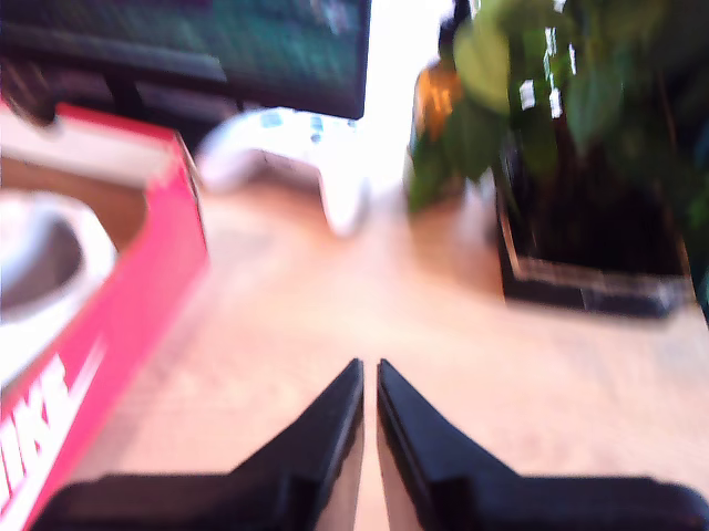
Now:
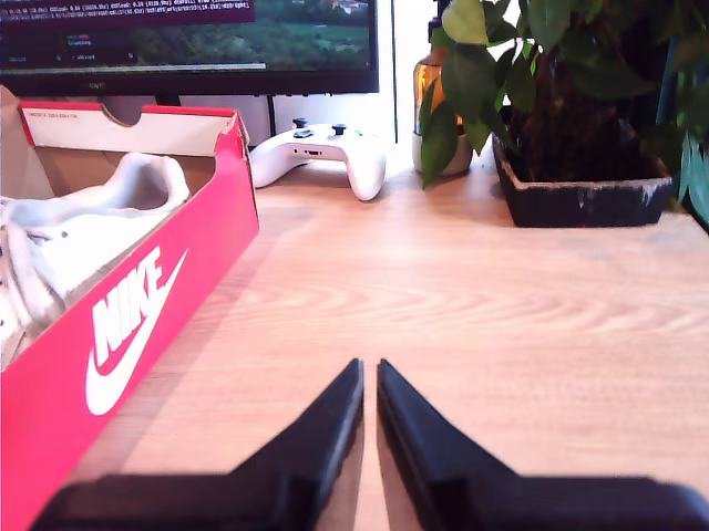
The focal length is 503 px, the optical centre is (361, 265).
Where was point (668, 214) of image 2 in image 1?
[680, 312]
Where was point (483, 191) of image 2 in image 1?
[476, 232]
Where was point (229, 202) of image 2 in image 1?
[168, 257]
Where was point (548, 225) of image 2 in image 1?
[542, 308]
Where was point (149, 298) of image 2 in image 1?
[49, 425]
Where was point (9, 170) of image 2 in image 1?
out of view
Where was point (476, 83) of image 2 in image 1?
[487, 142]
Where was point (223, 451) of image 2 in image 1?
out of view
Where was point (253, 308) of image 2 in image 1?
[185, 399]
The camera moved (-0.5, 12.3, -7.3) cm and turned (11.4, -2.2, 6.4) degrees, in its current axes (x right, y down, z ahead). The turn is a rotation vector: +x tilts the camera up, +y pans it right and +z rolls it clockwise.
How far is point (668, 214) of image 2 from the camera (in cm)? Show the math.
Same point in image 1: (680, 312)
Lens distortion: small
Corrected for the turn = (680, 312) rotated by (-11.4, 2.2, -6.4) degrees = (728, 379)
Shift in y = 379 - 214 = 165 px
Pixels from centre = 379 - 265 = 114 px
Depth = (focal length * move down - pixels from centre * move ahead) / shift = (503 * 12.3 - 114 * (-7.3)) / 165 = (6186.9 - (-832.2)) / 165 = 7019.1 / 165 = 42.5 cm
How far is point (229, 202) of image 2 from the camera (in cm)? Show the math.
Same point in image 1: (168, 257)
Lens distortion: small
Corrected for the turn = (168, 257) rotated by (-11.4, 2.2, -6.4) degrees = (192, 378)
Shift in y = 378 - 202 = 176 px
Pixels from centre = 378 - 265 = 113 px
Depth = (focal length * move down - pixels from centre * move ahead) / shift = (503 * 12.3 - 113 * (-7.3)) / 176 = (6186.9 - (-824.9)) / 176 = 7011.8 / 176 = 39.8 cm
